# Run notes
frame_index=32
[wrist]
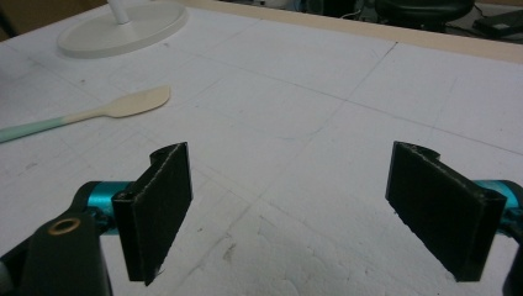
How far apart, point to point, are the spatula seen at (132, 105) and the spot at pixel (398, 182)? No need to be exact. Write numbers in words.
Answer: Two hundred sixty-four millimetres.
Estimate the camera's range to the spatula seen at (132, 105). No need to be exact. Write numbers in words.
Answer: Two hundred seventy-seven millimetres.
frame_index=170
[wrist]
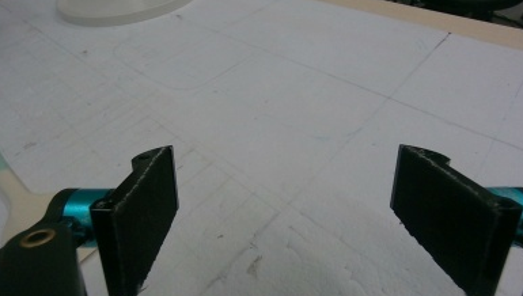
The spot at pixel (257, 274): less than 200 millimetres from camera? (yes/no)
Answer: Yes.
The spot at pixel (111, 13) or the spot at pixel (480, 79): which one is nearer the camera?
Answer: The spot at pixel (480, 79).
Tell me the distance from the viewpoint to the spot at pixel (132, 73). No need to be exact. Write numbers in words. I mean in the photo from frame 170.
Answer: Two hundred eighty-one millimetres.
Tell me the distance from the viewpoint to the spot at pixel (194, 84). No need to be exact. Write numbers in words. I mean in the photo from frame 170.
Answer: Two hundred sixty millimetres.
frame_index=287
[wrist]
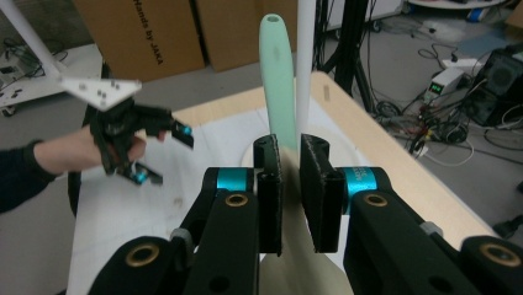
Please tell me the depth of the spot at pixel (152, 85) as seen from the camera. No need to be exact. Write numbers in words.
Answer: One thousand eight hundred eighty-six millimetres.
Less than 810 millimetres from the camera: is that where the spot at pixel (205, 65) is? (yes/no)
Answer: No.
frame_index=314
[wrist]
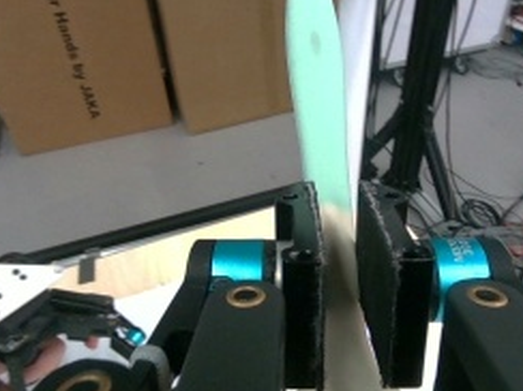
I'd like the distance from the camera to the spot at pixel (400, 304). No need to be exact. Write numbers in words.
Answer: Seventy-four millimetres.
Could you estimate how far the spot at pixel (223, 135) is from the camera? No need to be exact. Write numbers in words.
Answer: One thousand nine hundred sixty-nine millimetres.
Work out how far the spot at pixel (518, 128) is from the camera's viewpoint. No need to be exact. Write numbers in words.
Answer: One thousand eight hundred forty-nine millimetres.
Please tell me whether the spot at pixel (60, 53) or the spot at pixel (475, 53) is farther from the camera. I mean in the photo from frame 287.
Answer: The spot at pixel (60, 53).
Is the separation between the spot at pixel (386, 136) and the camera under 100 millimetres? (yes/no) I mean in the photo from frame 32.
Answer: No.
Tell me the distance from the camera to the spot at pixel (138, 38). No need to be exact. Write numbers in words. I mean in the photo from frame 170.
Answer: Three hundred thirty-three millimetres.
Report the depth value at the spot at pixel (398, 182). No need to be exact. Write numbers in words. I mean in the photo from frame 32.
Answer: Ninety-three millimetres.
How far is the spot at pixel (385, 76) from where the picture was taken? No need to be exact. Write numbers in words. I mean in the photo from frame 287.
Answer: One thousand seven hundred twenty-two millimetres.
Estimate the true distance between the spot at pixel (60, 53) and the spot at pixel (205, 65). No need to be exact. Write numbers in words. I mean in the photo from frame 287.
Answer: One thousand two hundred eight millimetres.
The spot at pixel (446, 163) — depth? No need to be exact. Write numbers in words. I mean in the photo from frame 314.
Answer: One thousand seven hundred twenty-eight millimetres.
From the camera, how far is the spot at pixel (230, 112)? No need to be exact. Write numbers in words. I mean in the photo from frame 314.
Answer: One thousand nine hundred seventy-nine millimetres.
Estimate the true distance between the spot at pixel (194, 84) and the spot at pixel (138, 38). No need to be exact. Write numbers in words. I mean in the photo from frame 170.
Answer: One hundred twenty-nine millimetres.
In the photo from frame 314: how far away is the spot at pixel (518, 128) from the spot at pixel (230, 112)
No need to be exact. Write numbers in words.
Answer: One thousand one hundred eighty-seven millimetres.
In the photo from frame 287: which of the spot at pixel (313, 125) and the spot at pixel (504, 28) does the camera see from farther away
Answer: The spot at pixel (504, 28).
